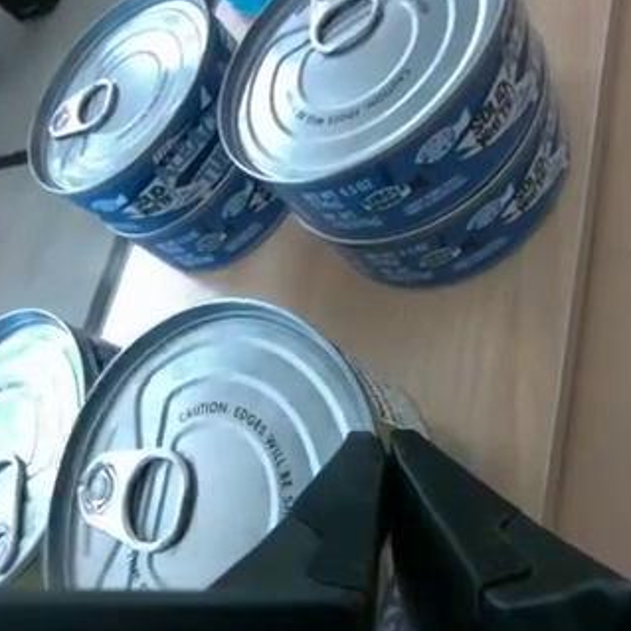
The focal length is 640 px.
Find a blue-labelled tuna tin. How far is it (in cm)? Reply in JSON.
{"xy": [378, 97], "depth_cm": 15.0}
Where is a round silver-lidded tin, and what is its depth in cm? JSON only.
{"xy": [230, 402], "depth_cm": 13.0}
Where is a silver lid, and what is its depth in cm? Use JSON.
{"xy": [357, 58], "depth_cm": 16.1}
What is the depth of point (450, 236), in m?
0.17
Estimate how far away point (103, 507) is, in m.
0.13
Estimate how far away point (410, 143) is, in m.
0.14
